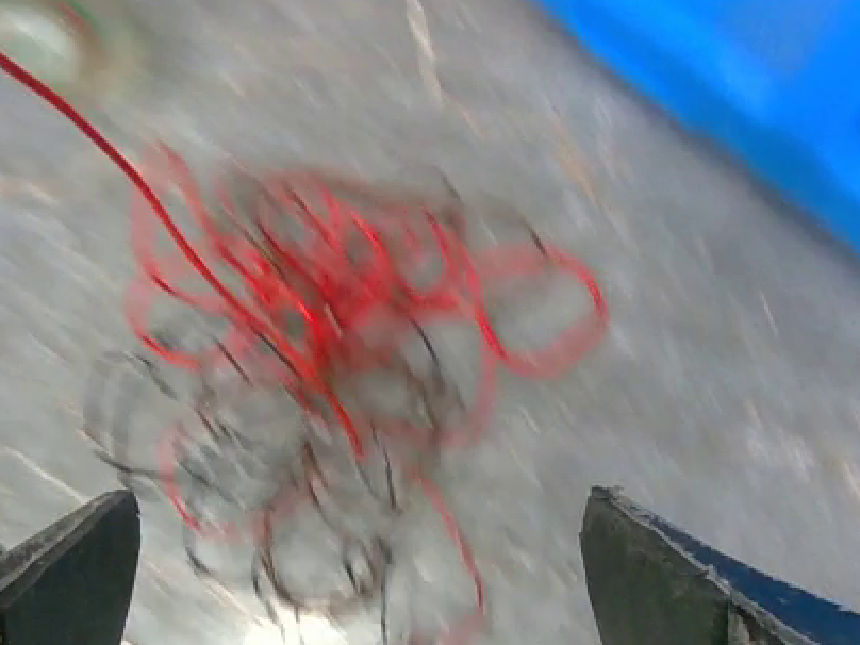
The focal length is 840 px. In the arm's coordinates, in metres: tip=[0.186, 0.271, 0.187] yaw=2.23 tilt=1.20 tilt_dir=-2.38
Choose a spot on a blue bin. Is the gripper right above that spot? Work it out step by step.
Blue bin: pixel (856, 43)
Where the gripper would land: (482, 598)
Error right in the picture ≈ 0.136 m
Error up in the picture ≈ 0.156 m
Picture right, in the arm's axes = (cos(yaw), sin(yaw)) = (cos(2.23), sin(2.23)) = (-0.612, 0.790)
Picture up, in the arm's axes = (-sin(yaw), cos(yaw)) = (-0.790, -0.612)
Move = error right × picture right + error up × picture up = 0.136 × (-0.612, 0.790) + 0.156 × (-0.790, -0.612) = (-0.206, 0.012) m
Goal = tip + move = (0.186, 0.271) + (-0.206, 0.012) = (-0.020, 0.283) m
Distance to move = √((-0.206)² + 0.012²) = 0.206 m
Lined up (within 0.02 m)? 0.206 ≥ 0.02, so no
